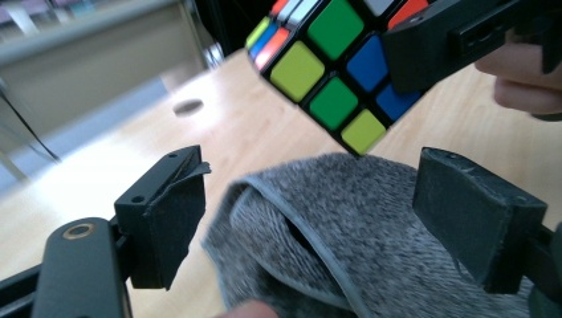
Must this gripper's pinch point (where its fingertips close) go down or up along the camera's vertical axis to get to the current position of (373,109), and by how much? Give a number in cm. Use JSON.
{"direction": "up", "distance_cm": 2.3}

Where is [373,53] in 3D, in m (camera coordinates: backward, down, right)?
(-0.111, -0.041, 0.036)

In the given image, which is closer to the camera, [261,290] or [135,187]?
[135,187]

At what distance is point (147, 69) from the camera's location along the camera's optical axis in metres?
1.640

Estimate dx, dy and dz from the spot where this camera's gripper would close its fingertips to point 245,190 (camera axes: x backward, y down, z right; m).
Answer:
(-0.072, 0.018, -0.032)

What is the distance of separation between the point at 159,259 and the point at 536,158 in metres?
0.305

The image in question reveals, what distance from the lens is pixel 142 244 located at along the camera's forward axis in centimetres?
7.1

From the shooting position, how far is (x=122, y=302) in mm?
48

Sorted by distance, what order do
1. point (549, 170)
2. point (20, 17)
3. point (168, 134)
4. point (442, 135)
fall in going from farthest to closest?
point (20, 17)
point (168, 134)
point (442, 135)
point (549, 170)

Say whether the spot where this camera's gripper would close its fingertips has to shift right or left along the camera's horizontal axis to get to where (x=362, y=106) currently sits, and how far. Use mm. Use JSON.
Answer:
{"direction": "right", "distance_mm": 25}

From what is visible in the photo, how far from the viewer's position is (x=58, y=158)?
1360 mm

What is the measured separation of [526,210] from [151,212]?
0.280 feet

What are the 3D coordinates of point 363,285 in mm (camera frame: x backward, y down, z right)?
(-146, 65, 42)

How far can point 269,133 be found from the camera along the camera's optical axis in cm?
35.9

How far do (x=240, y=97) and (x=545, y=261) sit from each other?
0.433 metres

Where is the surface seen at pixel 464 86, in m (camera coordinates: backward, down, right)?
(-0.355, -0.090, 0.228)

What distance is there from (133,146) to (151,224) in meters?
0.379

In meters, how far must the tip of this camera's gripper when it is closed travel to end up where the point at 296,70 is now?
0.038

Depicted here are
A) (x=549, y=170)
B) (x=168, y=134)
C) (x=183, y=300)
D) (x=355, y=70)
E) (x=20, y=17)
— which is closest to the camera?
(x=355, y=70)

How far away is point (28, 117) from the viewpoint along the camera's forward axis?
4.006 ft

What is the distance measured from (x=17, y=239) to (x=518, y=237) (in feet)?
1.336

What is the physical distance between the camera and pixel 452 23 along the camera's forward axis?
0.093m

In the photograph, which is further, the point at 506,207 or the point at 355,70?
the point at 355,70

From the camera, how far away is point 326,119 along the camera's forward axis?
0.125 m

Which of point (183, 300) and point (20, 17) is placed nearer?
point (183, 300)

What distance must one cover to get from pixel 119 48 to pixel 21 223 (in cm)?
145.2

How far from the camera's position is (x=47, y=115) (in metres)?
1.278
